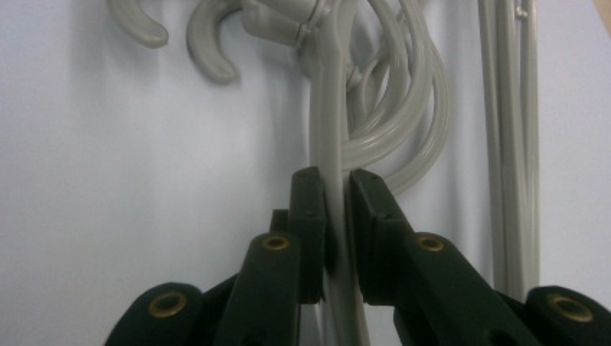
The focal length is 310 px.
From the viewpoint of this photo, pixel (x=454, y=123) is 182 millimetres away.
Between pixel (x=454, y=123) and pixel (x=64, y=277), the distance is 197 millimetres.
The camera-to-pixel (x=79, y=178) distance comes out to 116 millimetres.
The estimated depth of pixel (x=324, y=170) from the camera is 96 millimetres.
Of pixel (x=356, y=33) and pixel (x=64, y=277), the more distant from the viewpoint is pixel (x=356, y=33).
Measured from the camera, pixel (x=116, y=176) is 120 millimetres away.
